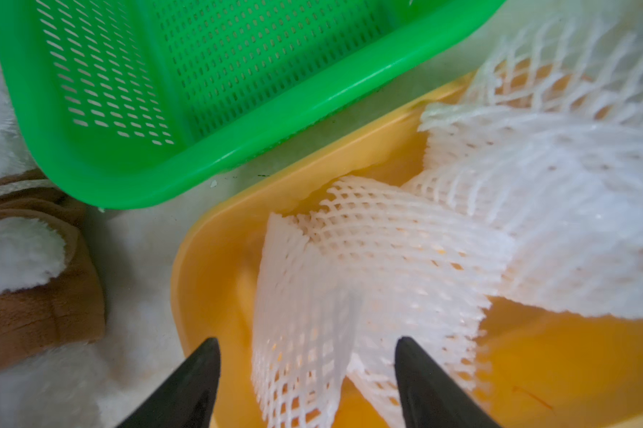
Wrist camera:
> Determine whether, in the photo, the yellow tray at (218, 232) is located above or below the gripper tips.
above
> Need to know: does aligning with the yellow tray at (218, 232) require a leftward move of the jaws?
yes
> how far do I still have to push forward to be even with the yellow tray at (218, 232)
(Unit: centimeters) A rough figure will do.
approx. 7 cm
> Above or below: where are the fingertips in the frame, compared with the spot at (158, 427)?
above
